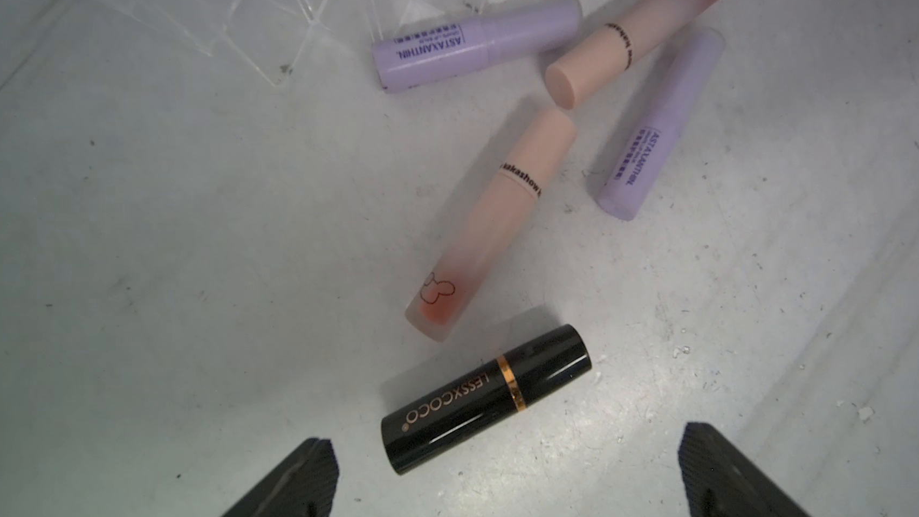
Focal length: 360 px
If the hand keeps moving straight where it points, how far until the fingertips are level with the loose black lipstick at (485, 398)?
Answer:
~2.8 cm.
